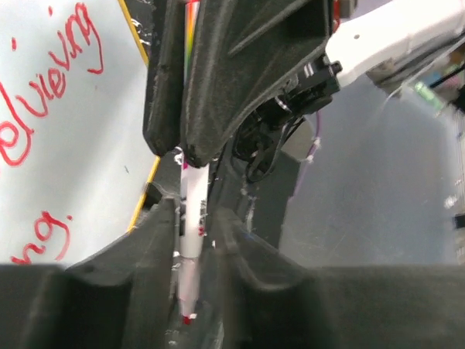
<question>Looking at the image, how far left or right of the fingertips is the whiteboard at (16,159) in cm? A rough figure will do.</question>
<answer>11cm left, approximately.</answer>
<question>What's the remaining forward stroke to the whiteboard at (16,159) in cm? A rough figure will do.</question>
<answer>About 5cm, forward only.</answer>
